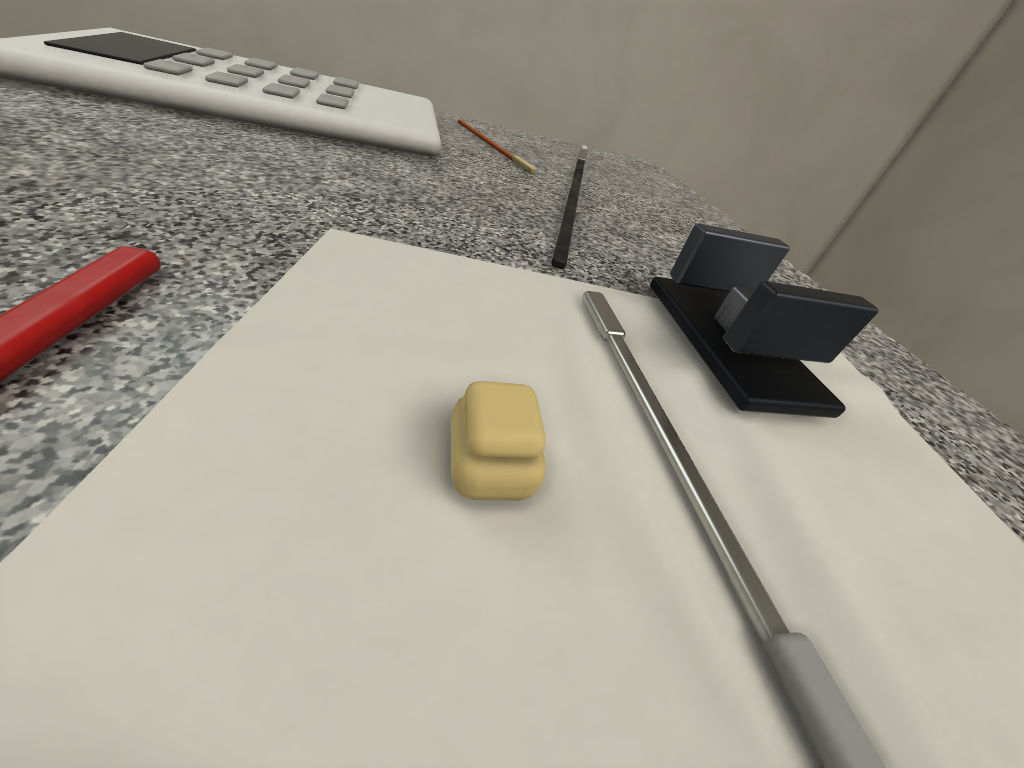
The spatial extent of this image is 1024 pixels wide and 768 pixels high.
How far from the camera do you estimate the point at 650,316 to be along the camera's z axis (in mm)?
339

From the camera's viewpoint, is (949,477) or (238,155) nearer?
(949,477)

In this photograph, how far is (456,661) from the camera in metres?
0.130

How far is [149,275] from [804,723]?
0.369 metres

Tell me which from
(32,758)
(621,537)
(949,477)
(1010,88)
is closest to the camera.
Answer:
(32,758)

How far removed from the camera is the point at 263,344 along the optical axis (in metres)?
0.216

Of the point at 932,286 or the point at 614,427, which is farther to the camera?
the point at 932,286

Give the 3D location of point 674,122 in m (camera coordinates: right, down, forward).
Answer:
(0.654, -1.052, 1.619)

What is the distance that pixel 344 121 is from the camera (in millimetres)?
500

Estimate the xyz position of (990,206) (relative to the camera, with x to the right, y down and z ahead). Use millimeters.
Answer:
(1773, -658, 1492)

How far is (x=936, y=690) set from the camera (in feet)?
0.511

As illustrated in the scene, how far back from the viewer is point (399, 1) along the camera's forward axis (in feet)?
4.247

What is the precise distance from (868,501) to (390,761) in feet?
0.869

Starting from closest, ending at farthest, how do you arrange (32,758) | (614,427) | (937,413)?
(32,758)
(614,427)
(937,413)

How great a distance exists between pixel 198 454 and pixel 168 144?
0.404 m

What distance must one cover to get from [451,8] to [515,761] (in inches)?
71.32

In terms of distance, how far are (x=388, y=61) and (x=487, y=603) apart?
1.776 m

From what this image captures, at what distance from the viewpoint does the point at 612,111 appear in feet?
5.148

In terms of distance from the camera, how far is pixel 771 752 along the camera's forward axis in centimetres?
12.7

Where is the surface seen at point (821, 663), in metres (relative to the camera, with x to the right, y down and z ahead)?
(0.109, 0.098, 0.141)

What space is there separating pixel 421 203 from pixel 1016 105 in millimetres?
2312

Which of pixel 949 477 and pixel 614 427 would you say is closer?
pixel 614 427

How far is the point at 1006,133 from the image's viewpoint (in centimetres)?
146.5
